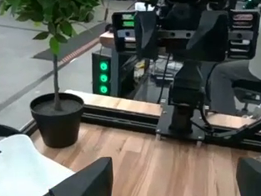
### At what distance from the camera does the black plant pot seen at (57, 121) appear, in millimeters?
591 mm

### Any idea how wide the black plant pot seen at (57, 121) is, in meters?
0.099 m

